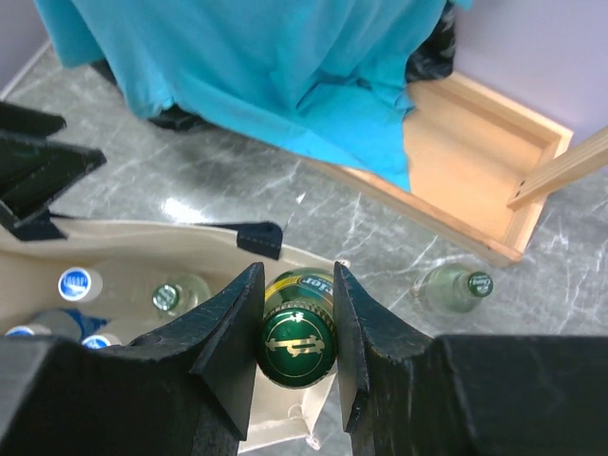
### Depth reading at pixel (365,119) (m)? Just the number.
0.600

### Depth reading at pixel (277,58) (m)? Just the number.
0.466

### Estimate the camera's range to pixel (516,288). (Unit: m) Just the number.
0.561

### How far is pixel (514,50) from where the picture was taken (m)? Just the number.
0.514

### Length of the straight line joining pixel (277,58) and pixel (356,68) (m)? Just the number.
0.160

### What's the camera's distance to pixel (229,218) (m)? Just the number.
0.571

### Distance of pixel (514,50) relative to pixel (365,119) (m)? Just the number.
0.226

